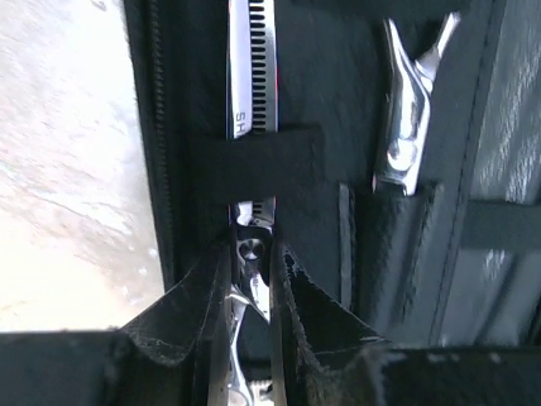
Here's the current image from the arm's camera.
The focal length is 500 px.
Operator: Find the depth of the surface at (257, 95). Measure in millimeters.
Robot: 124mm
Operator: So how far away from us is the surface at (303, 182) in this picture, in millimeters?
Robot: 138mm
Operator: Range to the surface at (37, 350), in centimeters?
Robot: 3.3cm
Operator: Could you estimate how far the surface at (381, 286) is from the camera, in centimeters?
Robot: 15.6cm
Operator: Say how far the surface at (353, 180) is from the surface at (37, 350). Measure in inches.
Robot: 4.5in
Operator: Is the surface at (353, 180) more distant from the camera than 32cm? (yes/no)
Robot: no
